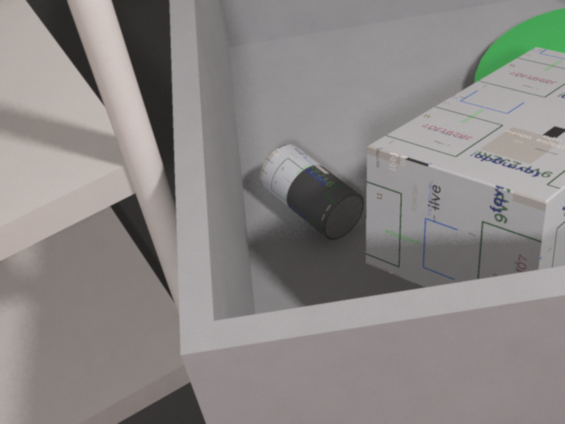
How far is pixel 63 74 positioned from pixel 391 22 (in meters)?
0.329

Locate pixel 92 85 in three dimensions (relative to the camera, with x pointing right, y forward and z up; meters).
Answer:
(-0.143, 0.719, 0.095)

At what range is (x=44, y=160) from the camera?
419 millimetres

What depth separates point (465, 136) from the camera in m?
0.457

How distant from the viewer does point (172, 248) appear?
1.466ft

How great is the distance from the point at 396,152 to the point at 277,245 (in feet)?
0.520

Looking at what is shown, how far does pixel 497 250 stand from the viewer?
426 millimetres

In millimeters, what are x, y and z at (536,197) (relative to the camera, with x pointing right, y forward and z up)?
(107, 403, 6)

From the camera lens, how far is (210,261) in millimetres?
365

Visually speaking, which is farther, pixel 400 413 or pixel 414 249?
pixel 414 249

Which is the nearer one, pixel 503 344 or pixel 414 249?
pixel 503 344

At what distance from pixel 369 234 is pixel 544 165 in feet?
0.308

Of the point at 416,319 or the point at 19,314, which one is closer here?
the point at 416,319

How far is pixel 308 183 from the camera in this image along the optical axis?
1.878 feet

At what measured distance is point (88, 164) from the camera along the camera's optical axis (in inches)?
16.28

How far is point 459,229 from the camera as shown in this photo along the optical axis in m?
0.436

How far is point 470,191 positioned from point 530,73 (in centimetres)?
13.2

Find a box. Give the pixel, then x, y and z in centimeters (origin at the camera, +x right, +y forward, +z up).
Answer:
[474,180], at (8.4, 41.9, 1.4)
